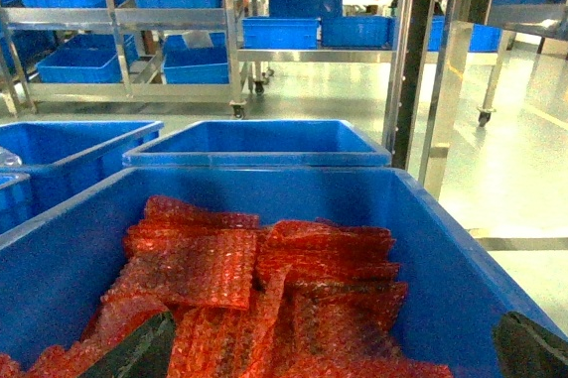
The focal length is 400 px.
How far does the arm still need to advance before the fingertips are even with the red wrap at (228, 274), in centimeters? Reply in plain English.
Estimated 23.2 cm.

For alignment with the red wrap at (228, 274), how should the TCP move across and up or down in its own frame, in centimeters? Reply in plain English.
Move the gripper 7.6 cm left and 15.4 cm down.

